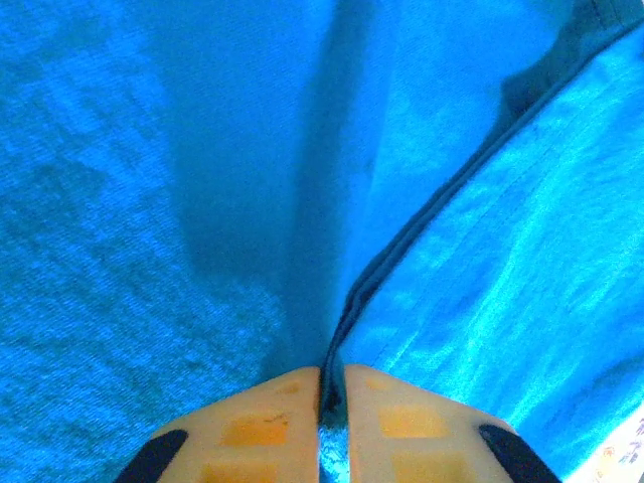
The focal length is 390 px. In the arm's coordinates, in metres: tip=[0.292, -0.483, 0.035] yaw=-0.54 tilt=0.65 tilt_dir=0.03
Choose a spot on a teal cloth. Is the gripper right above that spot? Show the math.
Teal cloth: pixel (181, 201)
Where the gripper would land: (314, 371)
Error right in the image ≈ -0.030 m
Error up in the image ≈ 0.045 m
Image right, in the arm's axes = (cos(yaw), sin(yaw)) = (cos(-0.54), sin(-0.54)) = (0.858, -0.514)
Image up, in the arm's axes = (-sin(yaw), cos(yaw)) = (0.514, 0.858)
Move = error right × image right + error up × image up = -0.030 × (0.858, -0.514) + 0.045 × (0.514, 0.858) = (-0.003, 0.054) m
Target = tip + move = (0.292, -0.483) + (-0.003, 0.054) = (0.289, -0.429) m
Distance to move = √((-0.003)² + 0.054²) = 0.054 m
Lined up (within 0.02 m)? 0.054 ≥ 0.02, so no
